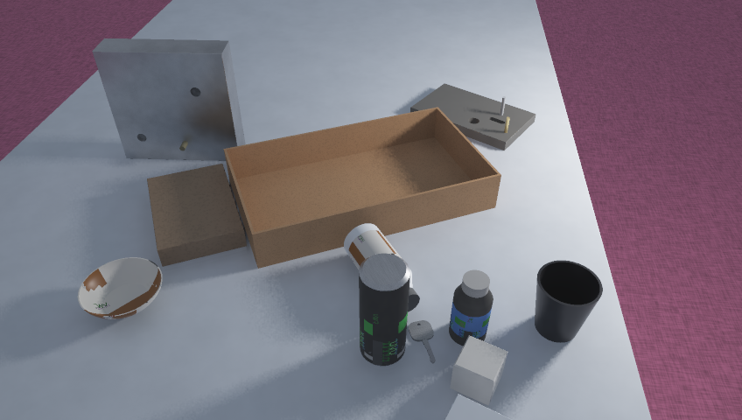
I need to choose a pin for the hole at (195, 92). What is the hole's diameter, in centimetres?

about 1.6 cm

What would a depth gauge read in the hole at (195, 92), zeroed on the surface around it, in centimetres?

about 1.4 cm

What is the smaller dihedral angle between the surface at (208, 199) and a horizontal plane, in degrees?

about 0°

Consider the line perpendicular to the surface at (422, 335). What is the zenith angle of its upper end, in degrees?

about 2°

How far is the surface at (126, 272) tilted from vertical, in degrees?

about 42°

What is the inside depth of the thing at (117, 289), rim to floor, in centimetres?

about 2.6 cm

